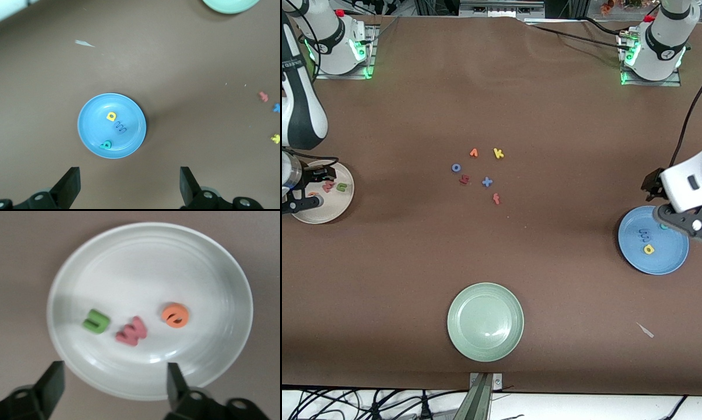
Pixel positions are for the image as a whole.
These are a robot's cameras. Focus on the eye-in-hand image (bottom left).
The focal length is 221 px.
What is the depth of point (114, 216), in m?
0.204
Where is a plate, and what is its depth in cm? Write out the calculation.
Pixel: (165, 267)
Opposite edges: (53, 342), (246, 278)
Size in pixels = √((246 − 53)² + (342 − 278)²) = 203 px
Physical size ≈ 19.9 cm
Depth = focal length × physical size / size in pixels = 221 × 19.9 / 203 = 21.7 cm
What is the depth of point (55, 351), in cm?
26.9
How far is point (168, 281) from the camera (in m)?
0.222
